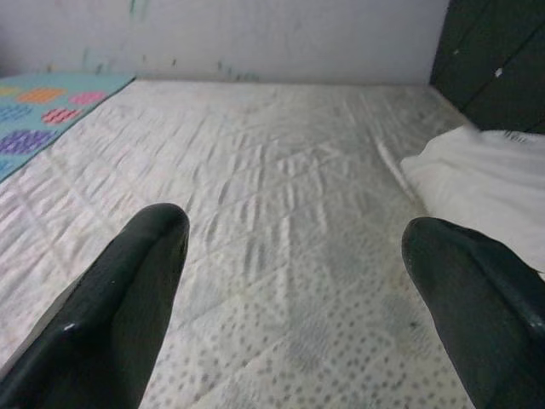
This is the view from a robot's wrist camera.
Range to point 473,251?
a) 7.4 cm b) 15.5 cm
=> a
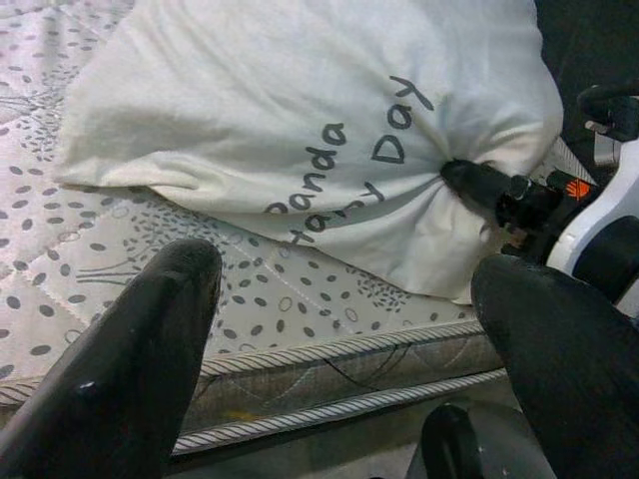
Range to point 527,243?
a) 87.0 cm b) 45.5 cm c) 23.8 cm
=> c
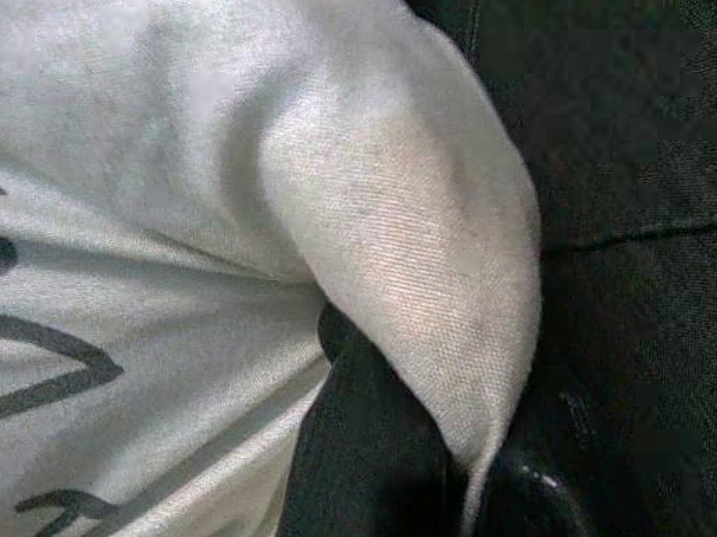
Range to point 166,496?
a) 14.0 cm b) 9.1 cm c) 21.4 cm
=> b
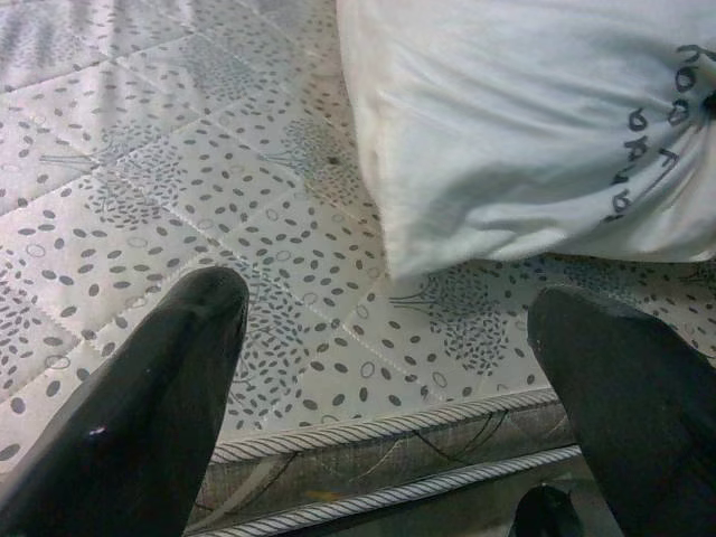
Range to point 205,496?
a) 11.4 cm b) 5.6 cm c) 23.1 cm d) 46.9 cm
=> c
